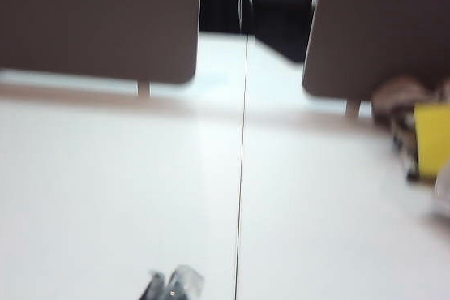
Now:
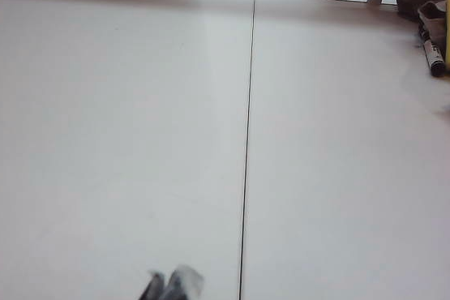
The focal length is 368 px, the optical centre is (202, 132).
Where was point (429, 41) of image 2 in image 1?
[403, 150]
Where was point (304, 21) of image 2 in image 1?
[289, 130]
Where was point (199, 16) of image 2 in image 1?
[195, 124]
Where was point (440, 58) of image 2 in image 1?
[414, 166]
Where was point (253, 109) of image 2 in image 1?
[244, 215]
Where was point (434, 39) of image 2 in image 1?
[407, 148]
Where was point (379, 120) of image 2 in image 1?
[361, 226]
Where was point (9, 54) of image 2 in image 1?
[19, 160]
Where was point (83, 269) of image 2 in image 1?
out of view
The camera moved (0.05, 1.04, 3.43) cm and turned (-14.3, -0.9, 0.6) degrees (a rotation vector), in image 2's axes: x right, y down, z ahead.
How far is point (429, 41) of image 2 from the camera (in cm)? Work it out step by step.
In image 1: (403, 150)
Lens distortion: small
With the camera's turn undone = (403, 150) rotated by (14.3, 0.9, -0.6) degrees = (414, 55)
Parallax in x = 414 - 429 = -15 px
Pixels from centre = 414 - 202 = 212 px
Depth = (focal length * move right - pixels from centre * move ahead) / parallax = (368 * 0.05 - 212 * 3.43) / (-15) = (18.4 - 727.16) / (-15) = -708.76 / (-15) = 47.3 cm
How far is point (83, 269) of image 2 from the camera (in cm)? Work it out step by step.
In image 1: out of view, so can't triangulate
Estimated depth ~ 21.9 cm
